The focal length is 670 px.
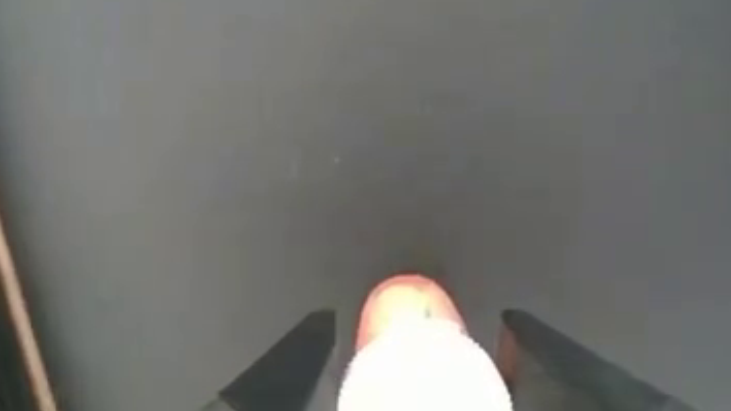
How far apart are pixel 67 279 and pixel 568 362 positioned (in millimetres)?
126

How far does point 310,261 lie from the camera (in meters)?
0.159

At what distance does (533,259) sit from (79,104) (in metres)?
0.112

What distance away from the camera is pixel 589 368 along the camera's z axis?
0.265ft

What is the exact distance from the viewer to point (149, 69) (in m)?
0.153

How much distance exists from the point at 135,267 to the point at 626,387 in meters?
0.121

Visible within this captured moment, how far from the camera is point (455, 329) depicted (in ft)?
0.334

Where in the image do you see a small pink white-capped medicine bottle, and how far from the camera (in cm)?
[418,391], 9.6 cm

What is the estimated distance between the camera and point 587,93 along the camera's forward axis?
150mm

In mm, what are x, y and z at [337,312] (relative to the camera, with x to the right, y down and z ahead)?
(-7, 26, 161)

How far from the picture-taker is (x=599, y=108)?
5.93 inches

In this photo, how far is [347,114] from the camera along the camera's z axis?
6.03 inches

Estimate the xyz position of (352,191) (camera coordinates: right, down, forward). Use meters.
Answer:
(-0.003, -0.003, 0.156)

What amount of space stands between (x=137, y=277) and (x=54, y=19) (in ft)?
0.205

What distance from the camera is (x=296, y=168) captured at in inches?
6.12
